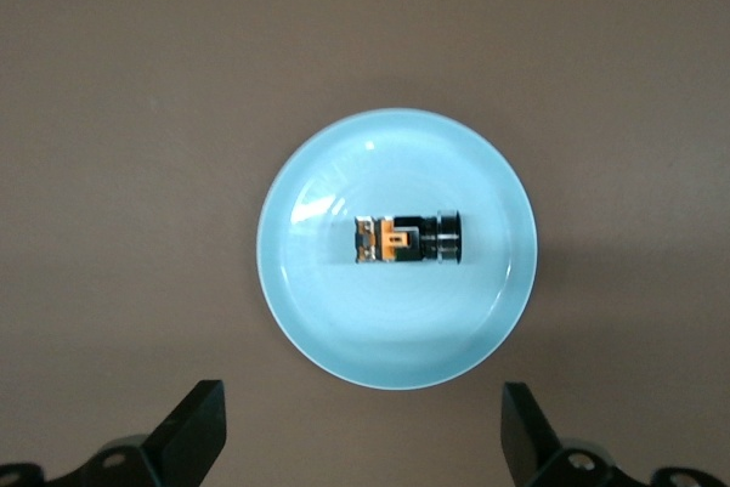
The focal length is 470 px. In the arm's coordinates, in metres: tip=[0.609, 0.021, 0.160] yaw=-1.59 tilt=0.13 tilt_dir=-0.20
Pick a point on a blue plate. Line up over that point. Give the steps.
Blue plate: pixel (411, 324)
Where the gripper would land: (373, 329)
Gap right in the image ≈ 0.027 m
Gap up in the image ≈ 0.003 m
Image right, in the arm's axes = (cos(yaw), sin(yaw)) = (cos(-1.59), sin(-1.59)) = (-0.019, -1.000)
Image up, in the arm's axes = (-sin(yaw), cos(yaw)) = (1.000, -0.019)
Move = gap right * image right + gap up * image up = 0.027 * (-0.019, -1.000) + 0.003 * (1.000, -0.019) = (0.002, -0.027) m
Target = tip + move = (0.609, 0.021) + (0.002, -0.027) = (0.611, -0.006) m
Length of the move = sqrt(0.002^2 + (-0.027)^2) = 0.027 m
Lined up to begin with (within 0.02 m)? 0.027 >= 0.02, so no
